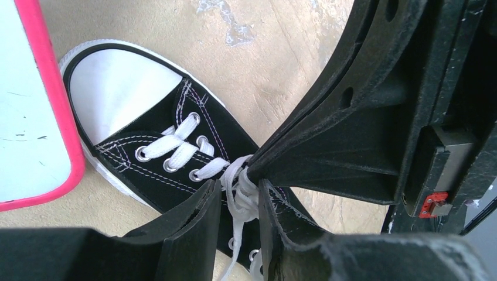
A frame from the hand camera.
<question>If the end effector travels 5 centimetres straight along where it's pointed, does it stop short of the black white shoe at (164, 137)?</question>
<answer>No</answer>
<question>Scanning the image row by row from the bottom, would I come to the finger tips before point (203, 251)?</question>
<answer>No</answer>
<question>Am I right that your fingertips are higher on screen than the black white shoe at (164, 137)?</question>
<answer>No</answer>
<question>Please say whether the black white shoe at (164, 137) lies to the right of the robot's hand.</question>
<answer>No</answer>
